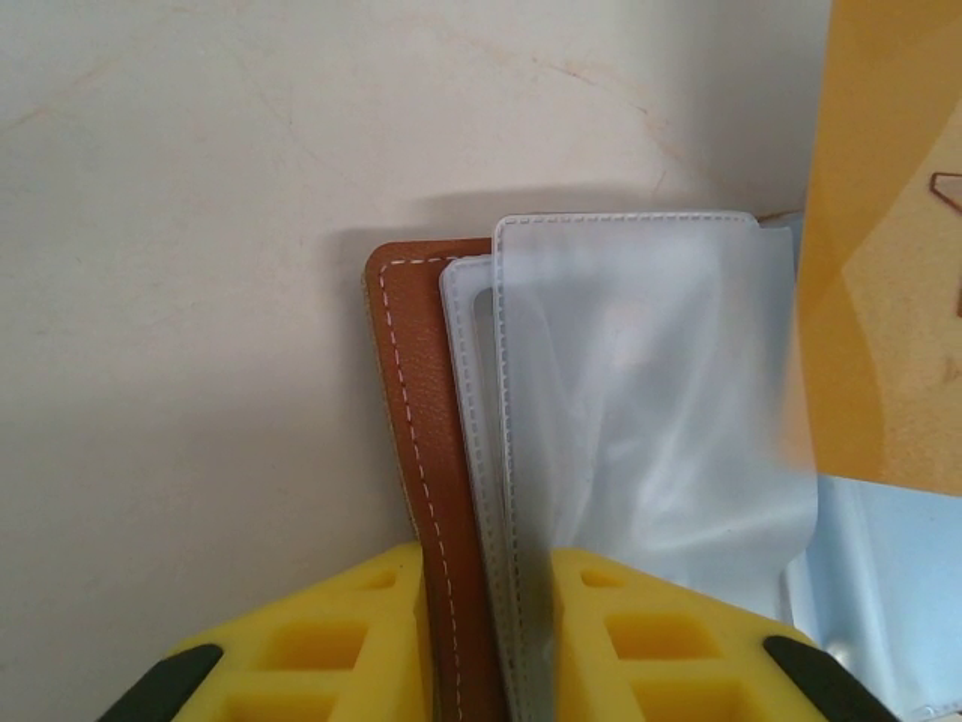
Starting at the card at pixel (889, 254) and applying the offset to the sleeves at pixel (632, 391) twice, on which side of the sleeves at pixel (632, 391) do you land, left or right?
left
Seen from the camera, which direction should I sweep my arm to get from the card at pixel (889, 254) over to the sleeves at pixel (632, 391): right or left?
left
